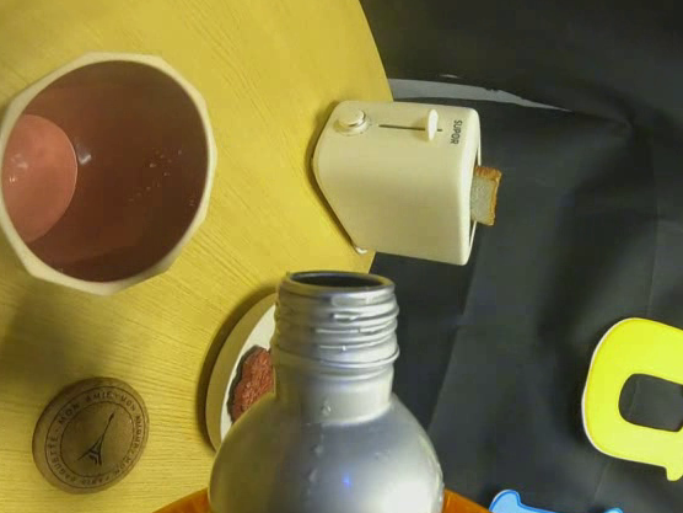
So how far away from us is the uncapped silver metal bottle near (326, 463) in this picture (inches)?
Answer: 3.1 in, roughly.
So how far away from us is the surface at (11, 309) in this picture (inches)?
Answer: 6.4 in, roughly.
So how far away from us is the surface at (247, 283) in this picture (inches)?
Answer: 14.6 in, roughly.
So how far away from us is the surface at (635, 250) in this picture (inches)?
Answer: 25.2 in, roughly.
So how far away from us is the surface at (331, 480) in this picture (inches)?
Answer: 3.0 in, roughly.
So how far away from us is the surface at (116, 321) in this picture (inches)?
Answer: 9.3 in, roughly.
